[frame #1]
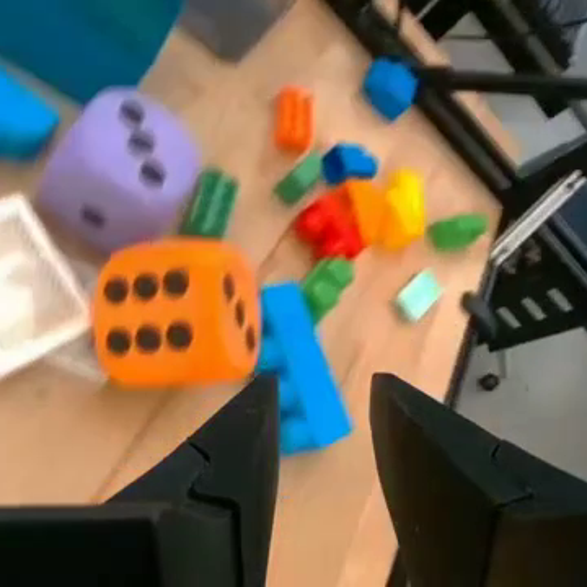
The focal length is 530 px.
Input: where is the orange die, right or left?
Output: Left.
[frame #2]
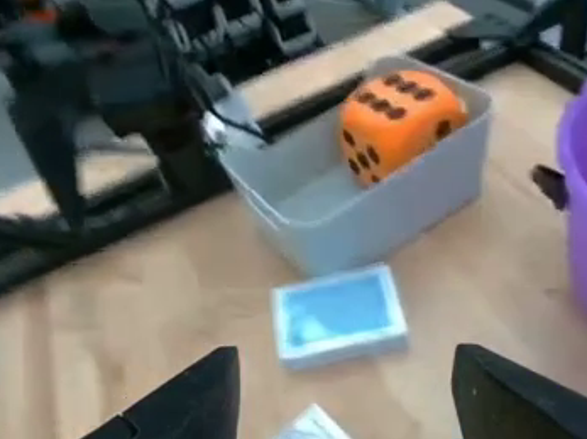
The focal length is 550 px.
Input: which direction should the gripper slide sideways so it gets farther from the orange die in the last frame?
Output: Left.
